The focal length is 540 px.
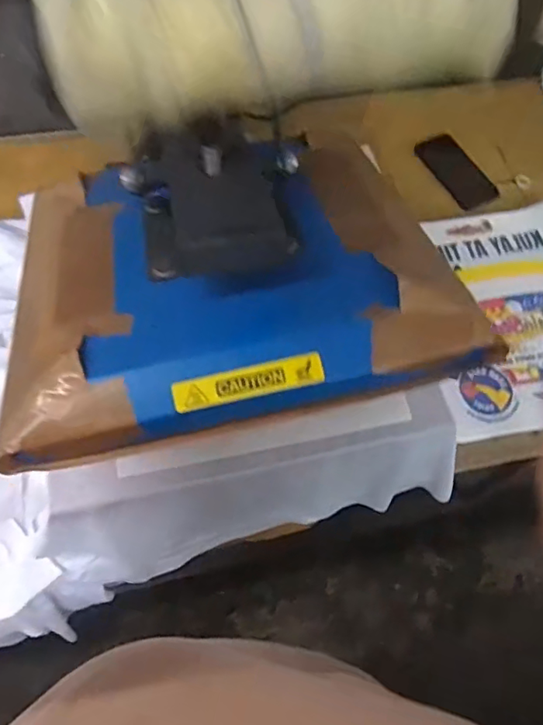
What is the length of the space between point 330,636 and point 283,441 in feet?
3.41

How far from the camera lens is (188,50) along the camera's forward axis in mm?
131

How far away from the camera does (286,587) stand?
4.465ft

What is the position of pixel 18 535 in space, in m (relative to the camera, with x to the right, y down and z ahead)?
(-0.298, 0.203, 0.635)

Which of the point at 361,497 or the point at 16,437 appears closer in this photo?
the point at 16,437

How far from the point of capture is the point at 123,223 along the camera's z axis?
526mm

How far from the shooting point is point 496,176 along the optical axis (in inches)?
37.83

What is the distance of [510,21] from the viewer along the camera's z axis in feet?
0.48

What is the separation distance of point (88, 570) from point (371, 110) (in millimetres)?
907

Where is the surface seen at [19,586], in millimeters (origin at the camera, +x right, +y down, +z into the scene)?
(-294, 261, 631)

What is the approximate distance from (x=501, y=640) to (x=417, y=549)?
11.90 inches

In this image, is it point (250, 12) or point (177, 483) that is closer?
point (250, 12)

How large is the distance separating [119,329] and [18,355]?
8.0 cm

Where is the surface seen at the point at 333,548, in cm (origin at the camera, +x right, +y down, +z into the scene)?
(15.9, 47.2, 137.3)

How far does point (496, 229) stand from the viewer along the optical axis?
888 millimetres

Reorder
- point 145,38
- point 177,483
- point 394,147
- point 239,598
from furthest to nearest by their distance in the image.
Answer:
point 239,598, point 394,147, point 177,483, point 145,38

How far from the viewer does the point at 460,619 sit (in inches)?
57.23

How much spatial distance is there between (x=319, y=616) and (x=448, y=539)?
16.53 inches

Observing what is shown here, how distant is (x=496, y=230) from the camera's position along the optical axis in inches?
34.94

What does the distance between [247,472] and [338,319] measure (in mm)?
228

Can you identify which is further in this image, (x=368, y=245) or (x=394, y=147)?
(x=394, y=147)

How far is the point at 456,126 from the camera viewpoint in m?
1.01

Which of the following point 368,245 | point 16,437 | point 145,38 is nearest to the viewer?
point 145,38
